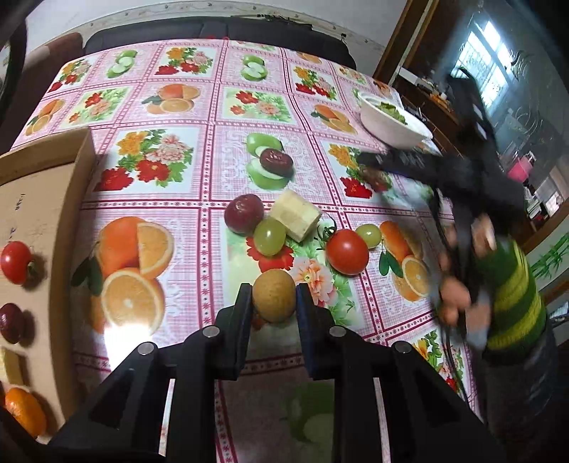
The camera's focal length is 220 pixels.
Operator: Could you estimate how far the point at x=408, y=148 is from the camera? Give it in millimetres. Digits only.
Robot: 303
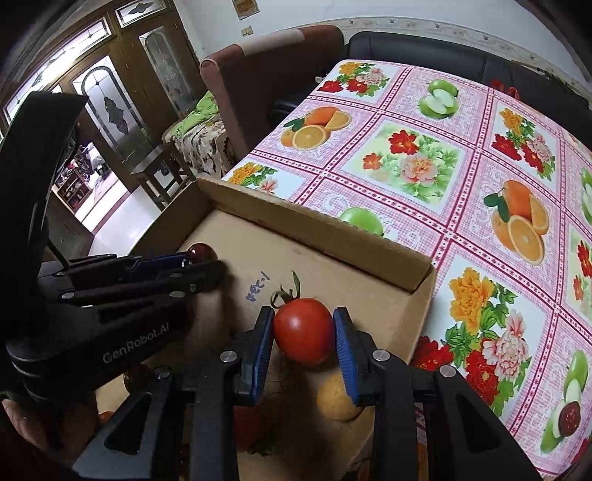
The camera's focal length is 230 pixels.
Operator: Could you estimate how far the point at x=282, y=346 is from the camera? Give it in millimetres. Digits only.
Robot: 105
